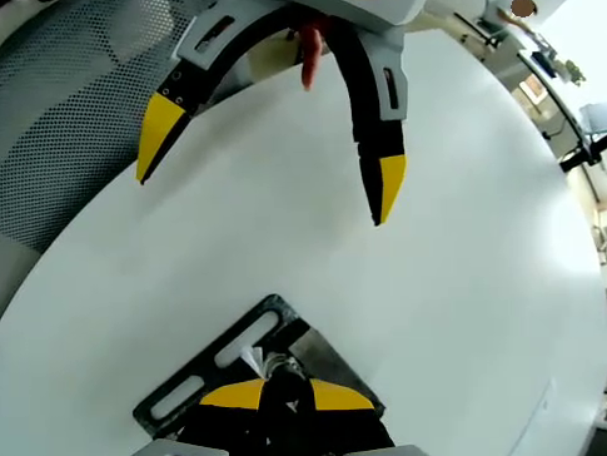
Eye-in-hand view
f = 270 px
**Question:** Say which is more distant from the camera: the surface at (85, 381) or the surface at (168, 119).
**Answer:** the surface at (85, 381)

**Question:** Say which is more distant from the camera: the surface at (486, 107) or the surface at (79, 186).
**Answer:** the surface at (486, 107)

**Question:** Say which is more distant from the camera: the surface at (203, 402) or the surface at (90, 209).
**Answer:** the surface at (90, 209)

**Question:** What is the direct line distance between the surface at (168, 119) and the surface at (203, 402)?
**Answer:** 12.4 centimetres

